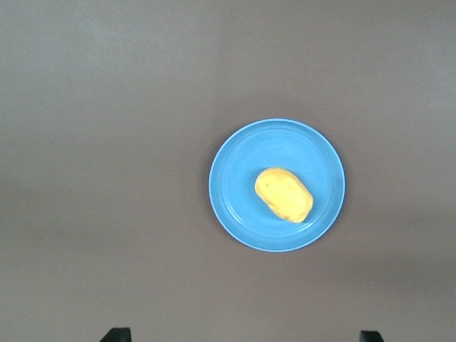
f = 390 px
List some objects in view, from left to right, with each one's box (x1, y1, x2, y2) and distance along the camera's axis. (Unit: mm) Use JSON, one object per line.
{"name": "blue plate", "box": [209, 118, 345, 252], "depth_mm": 564}
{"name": "yellow potato", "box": [255, 168, 313, 223], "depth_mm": 540}

